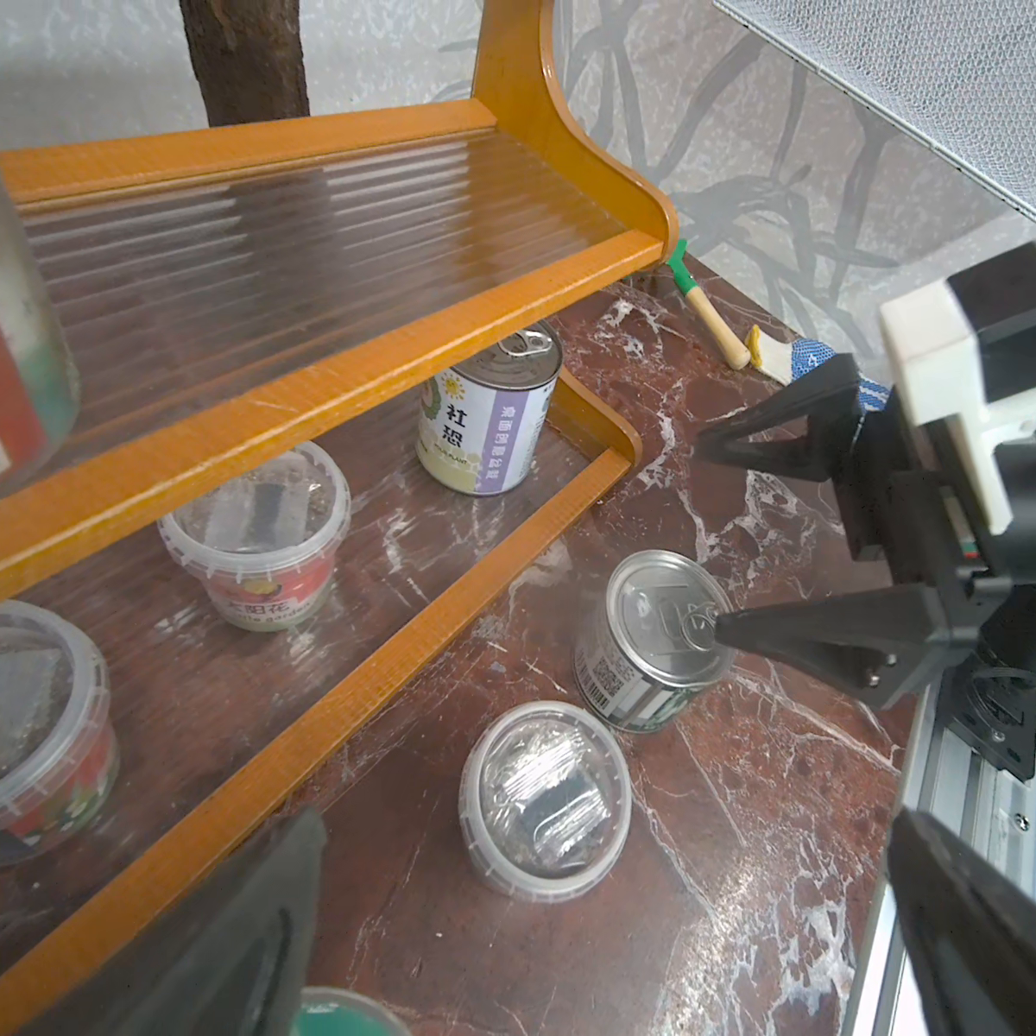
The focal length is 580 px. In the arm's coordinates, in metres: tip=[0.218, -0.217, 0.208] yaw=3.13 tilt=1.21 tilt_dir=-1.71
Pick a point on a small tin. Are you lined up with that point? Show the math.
Small tin: at (646, 649)
Spot straight below the gripper: (445, 970)
Error right in the image ≈ 0.071 m
Error up in the image ≈ 0.119 m
Image right, in the arm's axes = (cos(yaw), sin(yaw)) = (cos(3.13), sin(3.13)) = (-1.000, 0.012)
Image up, in the arm's axes = (-sin(yaw), cos(yaw)) = (-0.012, -1.000)
Move = error right × image right + error up × image up = 0.071 × (-1.000, 0.012) + 0.119 × (-0.012, -1.000) = (-0.072, -0.118) m
Goal = tip + move = (0.218, -0.217) + (-0.072, -0.118) = (0.146, -0.335) m
Length of the move = √((-0.072)² + (-0.118)²) = 0.138 m
Lined up (within 0.02 m)? 0.138 ≥ 0.02, so no
